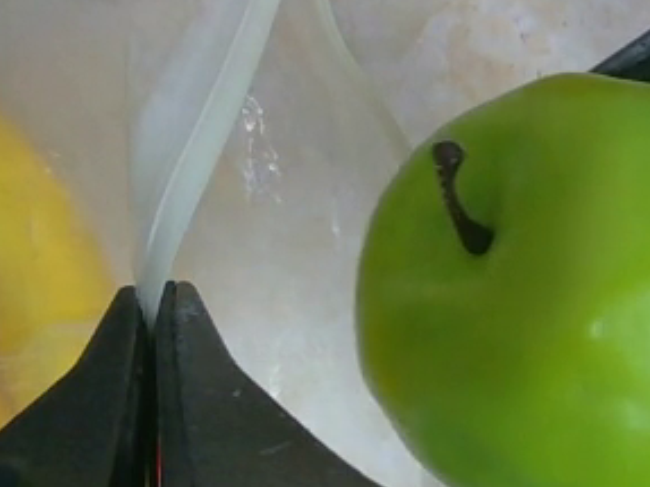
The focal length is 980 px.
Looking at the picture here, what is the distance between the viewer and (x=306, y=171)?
0.397 meters

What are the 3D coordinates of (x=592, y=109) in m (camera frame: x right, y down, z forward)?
(0.041, -0.021, 0.162)

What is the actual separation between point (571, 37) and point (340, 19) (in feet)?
0.391

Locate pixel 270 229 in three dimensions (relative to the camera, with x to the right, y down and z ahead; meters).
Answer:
(-0.023, -0.006, 0.388)

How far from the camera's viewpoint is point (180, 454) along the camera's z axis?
0.283ft

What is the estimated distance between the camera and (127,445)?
0.284 ft

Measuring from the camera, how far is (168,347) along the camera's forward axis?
117 millimetres

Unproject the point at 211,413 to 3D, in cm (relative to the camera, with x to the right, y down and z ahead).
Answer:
(-1.1, 1.6, 9.6)

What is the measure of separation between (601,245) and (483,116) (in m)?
0.035

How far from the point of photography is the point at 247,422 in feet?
0.313

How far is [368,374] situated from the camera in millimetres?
177

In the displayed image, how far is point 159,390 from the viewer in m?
0.107

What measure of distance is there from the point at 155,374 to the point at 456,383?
0.059 metres

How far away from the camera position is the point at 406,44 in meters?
0.424

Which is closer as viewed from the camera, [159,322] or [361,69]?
[159,322]

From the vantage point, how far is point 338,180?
403mm

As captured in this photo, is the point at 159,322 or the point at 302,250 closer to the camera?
the point at 159,322

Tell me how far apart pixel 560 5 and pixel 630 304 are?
1.130 ft

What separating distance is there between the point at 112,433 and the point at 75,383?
14 mm
